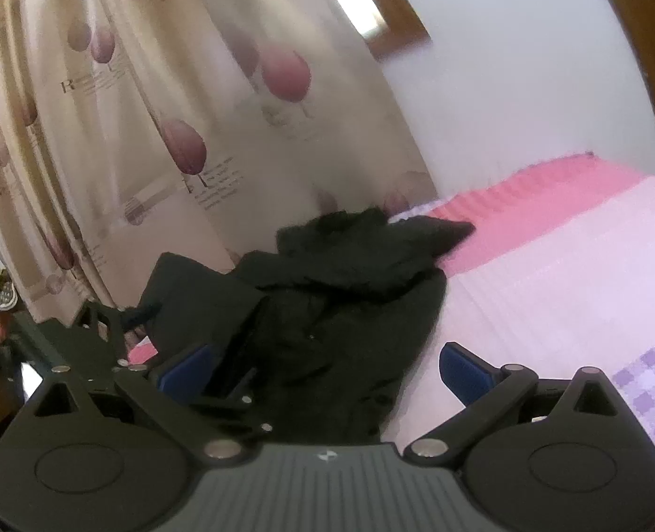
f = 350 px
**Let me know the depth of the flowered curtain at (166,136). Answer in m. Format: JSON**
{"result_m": 0.653}

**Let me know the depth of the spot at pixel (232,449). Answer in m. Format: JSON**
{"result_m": 0.056}

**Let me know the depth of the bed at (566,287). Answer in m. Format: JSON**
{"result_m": 0.270}

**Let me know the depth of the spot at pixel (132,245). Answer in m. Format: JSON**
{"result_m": 0.866}

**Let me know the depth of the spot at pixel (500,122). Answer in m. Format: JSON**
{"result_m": 0.597}

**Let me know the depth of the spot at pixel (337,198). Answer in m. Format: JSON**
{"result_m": 0.709}

